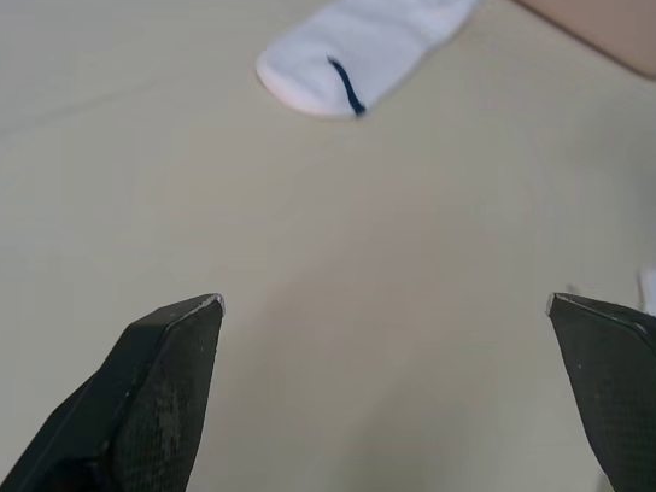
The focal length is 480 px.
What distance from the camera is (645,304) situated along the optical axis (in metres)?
0.219

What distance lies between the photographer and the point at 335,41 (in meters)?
0.333

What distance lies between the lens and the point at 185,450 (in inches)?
2.97

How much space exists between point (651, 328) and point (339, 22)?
1.098ft

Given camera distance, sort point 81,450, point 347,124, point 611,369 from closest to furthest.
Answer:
point 81,450 → point 611,369 → point 347,124

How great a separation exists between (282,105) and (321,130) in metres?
0.031

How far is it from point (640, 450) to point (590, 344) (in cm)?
2.0

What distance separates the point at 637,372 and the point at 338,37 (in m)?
0.318

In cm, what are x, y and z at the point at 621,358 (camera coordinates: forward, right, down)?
(7.3, 4.7, 1.8)

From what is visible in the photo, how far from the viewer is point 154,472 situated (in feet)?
0.212

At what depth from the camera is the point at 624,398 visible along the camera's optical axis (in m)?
0.072

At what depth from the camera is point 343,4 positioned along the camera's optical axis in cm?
37.0

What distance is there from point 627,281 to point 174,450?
238 millimetres

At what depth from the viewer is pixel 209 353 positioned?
0.094m

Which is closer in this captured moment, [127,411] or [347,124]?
[127,411]

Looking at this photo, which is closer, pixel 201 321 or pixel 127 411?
pixel 127 411

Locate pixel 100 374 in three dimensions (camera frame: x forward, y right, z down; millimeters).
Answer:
(64, -31, 17)

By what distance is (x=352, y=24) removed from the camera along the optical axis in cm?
35.1

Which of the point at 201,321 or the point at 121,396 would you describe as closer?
the point at 121,396

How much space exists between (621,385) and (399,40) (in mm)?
328

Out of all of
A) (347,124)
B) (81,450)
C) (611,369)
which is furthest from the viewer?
(347,124)

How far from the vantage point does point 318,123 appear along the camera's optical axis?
289 millimetres

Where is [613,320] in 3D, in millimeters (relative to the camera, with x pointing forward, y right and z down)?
(76, 47, 12)
